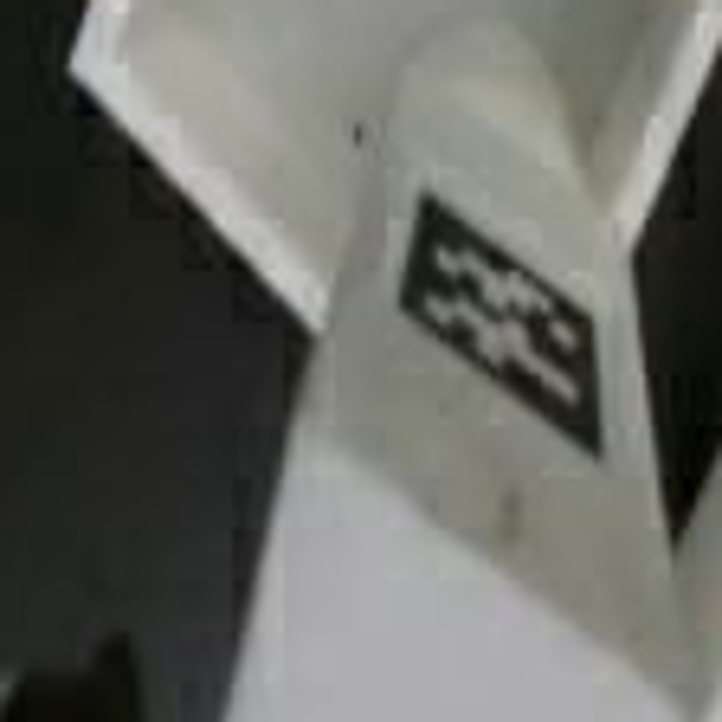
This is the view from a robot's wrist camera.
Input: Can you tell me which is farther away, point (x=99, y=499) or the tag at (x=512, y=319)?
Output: Point (x=99, y=499)
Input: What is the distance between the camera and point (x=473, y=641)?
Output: 7.5 cm
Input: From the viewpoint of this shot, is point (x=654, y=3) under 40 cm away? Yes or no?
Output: Yes
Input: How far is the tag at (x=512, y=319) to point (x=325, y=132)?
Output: 7.4 cm
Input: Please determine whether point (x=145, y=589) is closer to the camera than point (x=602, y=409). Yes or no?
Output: No
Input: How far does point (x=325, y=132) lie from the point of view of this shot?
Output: 16.8 cm
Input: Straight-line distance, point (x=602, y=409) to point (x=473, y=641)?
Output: 2.8 cm
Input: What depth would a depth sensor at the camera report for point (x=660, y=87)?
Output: 13.6 cm
